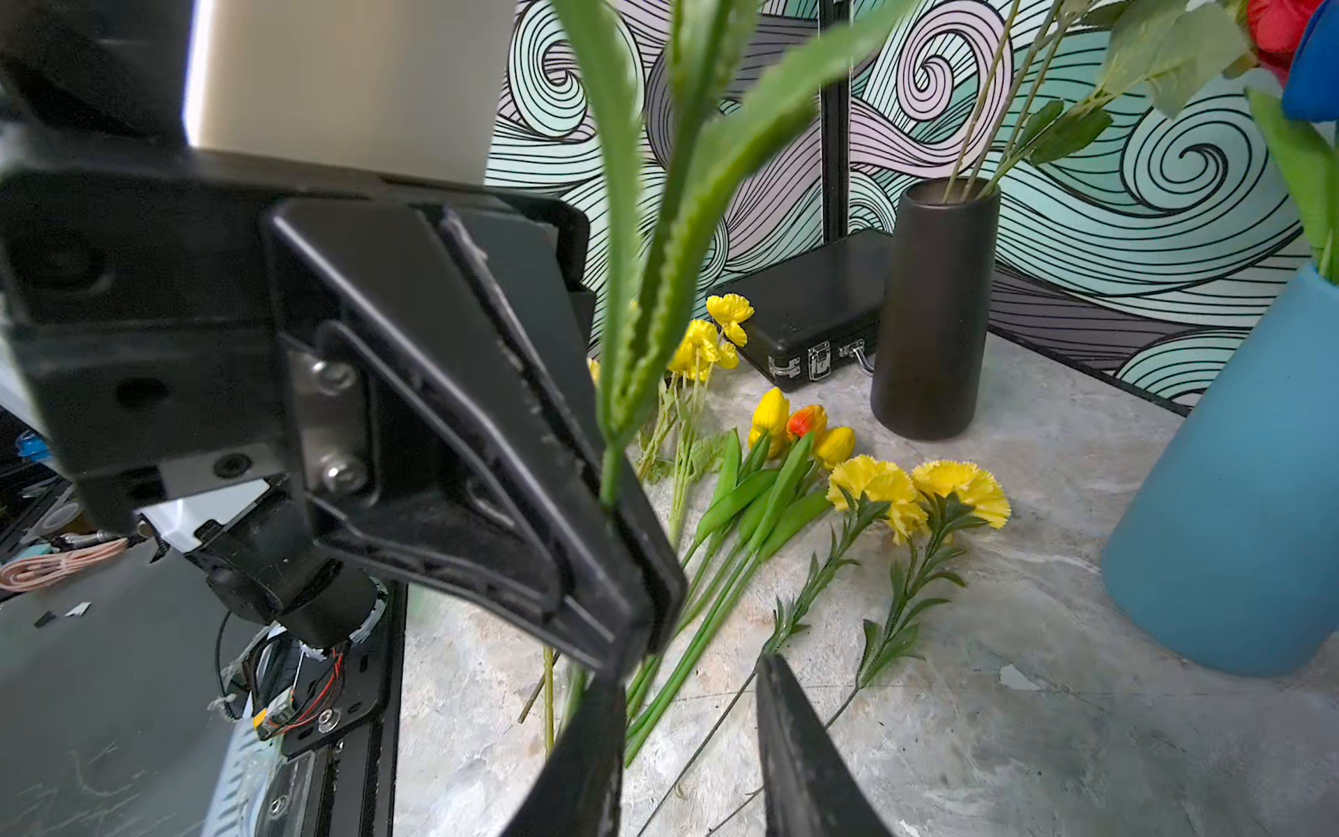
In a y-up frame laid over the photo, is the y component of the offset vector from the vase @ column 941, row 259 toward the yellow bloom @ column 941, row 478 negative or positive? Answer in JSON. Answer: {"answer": "negative"}
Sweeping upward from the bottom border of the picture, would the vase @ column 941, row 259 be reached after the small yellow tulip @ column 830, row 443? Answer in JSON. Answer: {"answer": "yes"}
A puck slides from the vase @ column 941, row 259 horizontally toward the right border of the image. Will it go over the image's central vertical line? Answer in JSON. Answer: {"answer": "no"}
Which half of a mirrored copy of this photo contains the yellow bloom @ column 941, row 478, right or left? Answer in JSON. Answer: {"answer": "left"}
